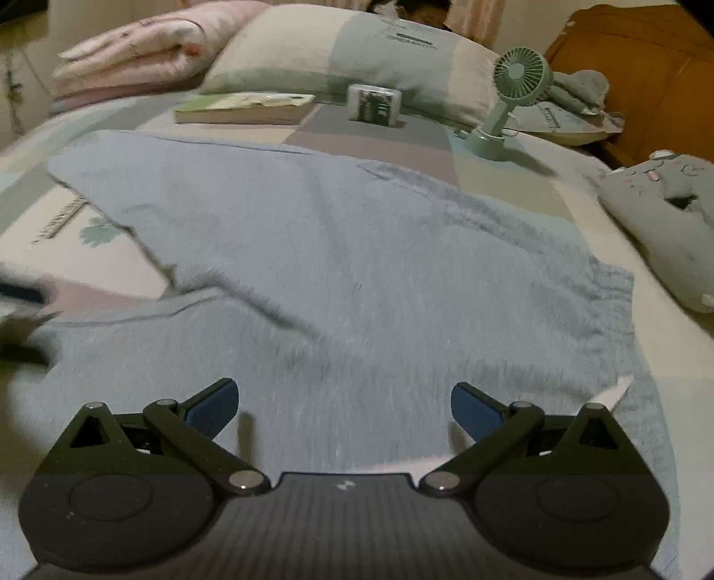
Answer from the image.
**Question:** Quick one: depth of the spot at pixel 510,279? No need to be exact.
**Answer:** Roughly 0.26 m

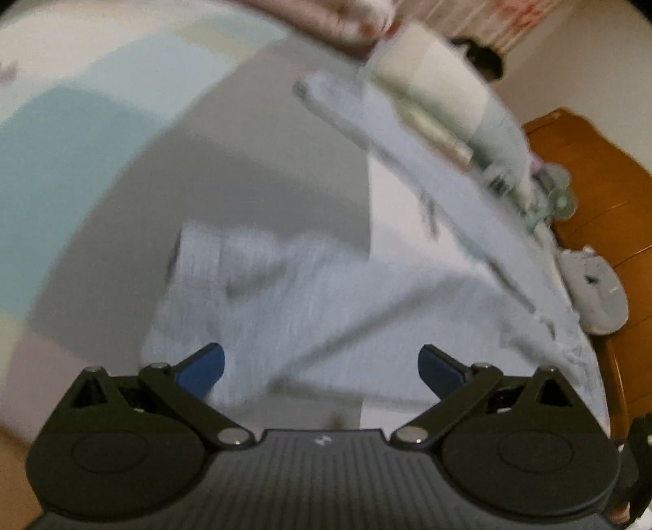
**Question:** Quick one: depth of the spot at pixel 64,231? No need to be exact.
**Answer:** Roughly 0.15 m

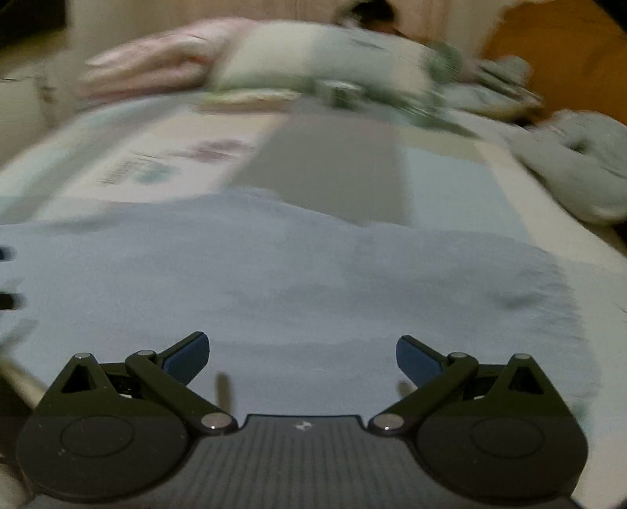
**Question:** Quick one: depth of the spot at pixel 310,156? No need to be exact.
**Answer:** Roughly 0.42 m

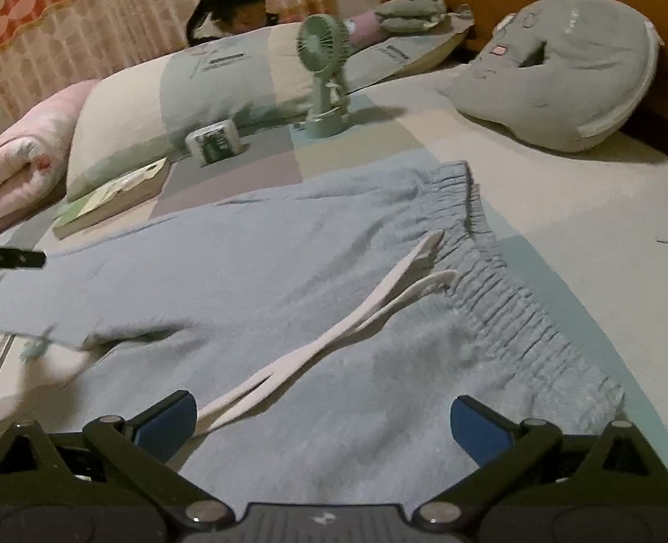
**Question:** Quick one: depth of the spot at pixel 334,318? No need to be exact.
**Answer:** Roughly 0.28 m

